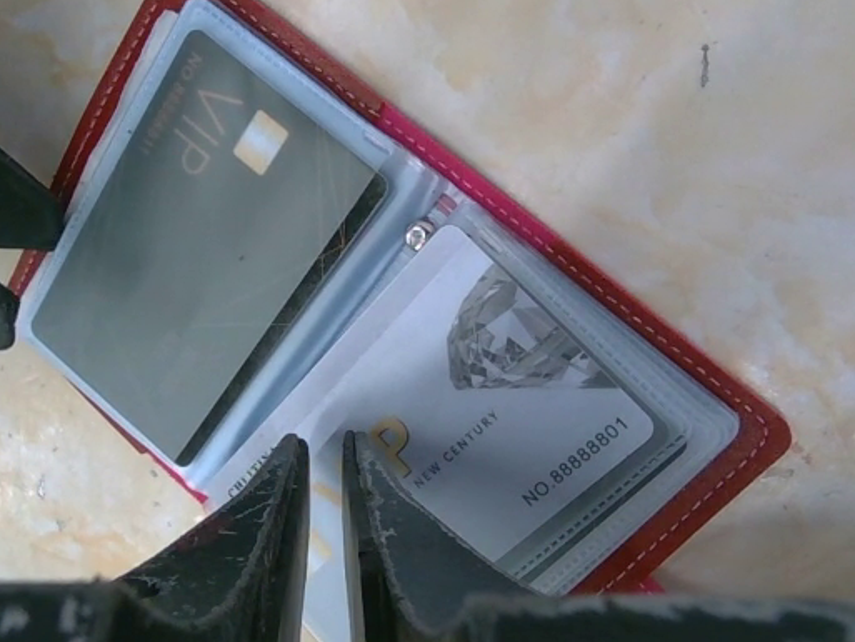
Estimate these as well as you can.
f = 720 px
Prompt: Gripper aimed at the dark grey VIP card, within 2 centimetres? Reply YES or NO.
Response: NO

Prompt: Whether the card holder at (x=597, y=557) is to the gripper's right. Reply YES or NO.
Response: YES

Prompt: Along the approach vector, what's the offset from the TCP to the dark grey VIP card in centimetres?
Response: 4.2 centimetres

